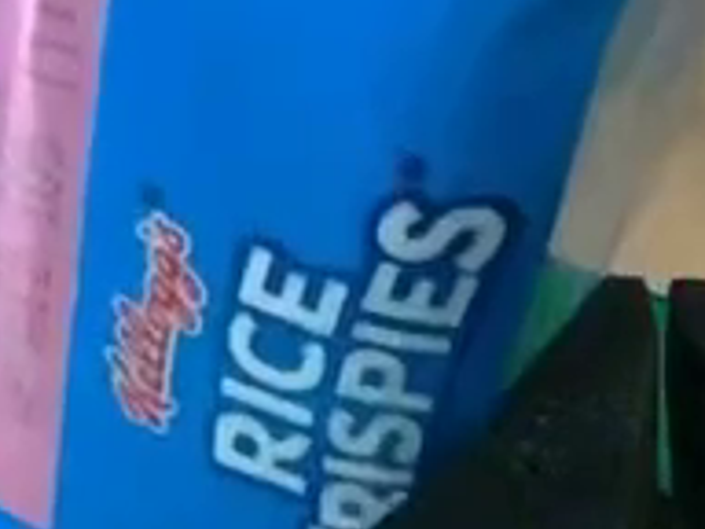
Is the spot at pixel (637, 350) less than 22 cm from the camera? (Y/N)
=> Y
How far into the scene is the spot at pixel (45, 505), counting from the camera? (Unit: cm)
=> About 9.6 cm from the camera.
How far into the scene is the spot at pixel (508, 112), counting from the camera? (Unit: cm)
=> About 6.8 cm.
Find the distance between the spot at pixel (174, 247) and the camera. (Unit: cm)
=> It's roughly 7.9 cm from the lens.
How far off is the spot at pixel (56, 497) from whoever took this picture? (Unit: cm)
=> Somewhere near 9.5 cm.
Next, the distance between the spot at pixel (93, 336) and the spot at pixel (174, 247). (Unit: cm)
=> Just about 1.1 cm.
